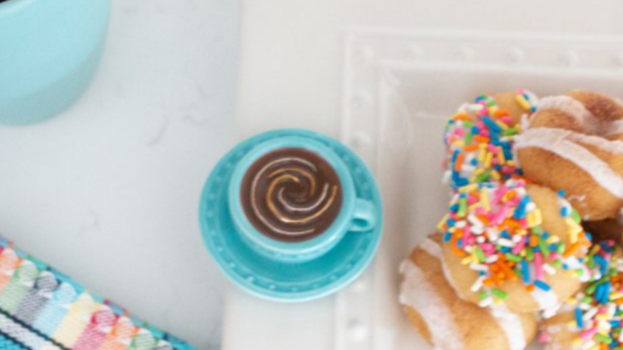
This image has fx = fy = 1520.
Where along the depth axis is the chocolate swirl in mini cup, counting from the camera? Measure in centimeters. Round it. 54 cm.
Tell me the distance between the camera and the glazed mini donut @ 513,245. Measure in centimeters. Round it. 52 cm.
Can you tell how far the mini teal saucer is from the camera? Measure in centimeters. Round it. 55 cm.
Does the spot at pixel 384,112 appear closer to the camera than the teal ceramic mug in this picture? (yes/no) No.
